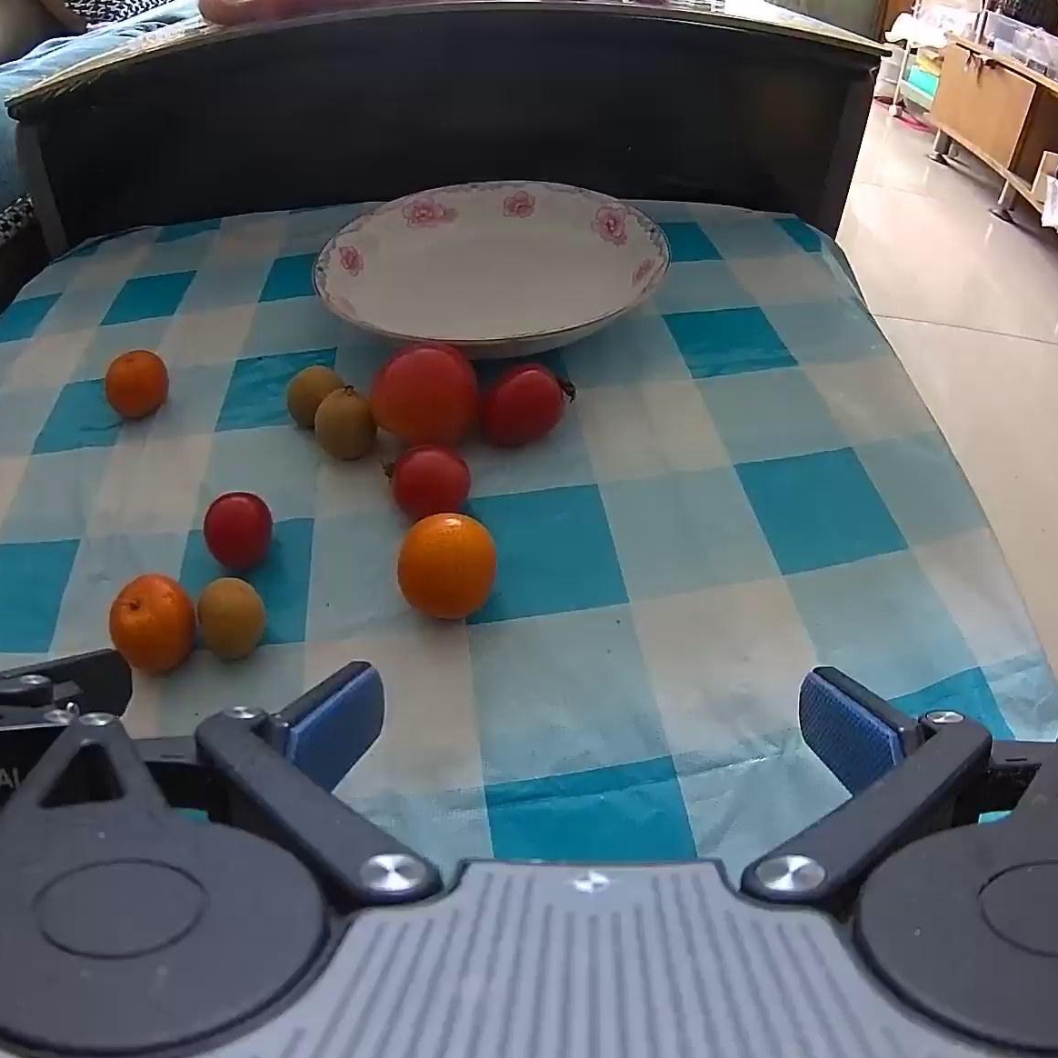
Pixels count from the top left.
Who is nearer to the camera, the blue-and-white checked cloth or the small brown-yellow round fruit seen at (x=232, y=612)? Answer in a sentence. In the comparison between the blue-and-white checked cloth and the small brown-yellow round fruit seen at (x=232, y=612), the closer to the camera is the small brown-yellow round fruit.
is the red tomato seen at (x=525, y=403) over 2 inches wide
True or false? False
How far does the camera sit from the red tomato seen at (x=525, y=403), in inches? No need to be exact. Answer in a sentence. From the viewpoint of this photo, the red tomato seen at (x=525, y=403) is 10 inches away.
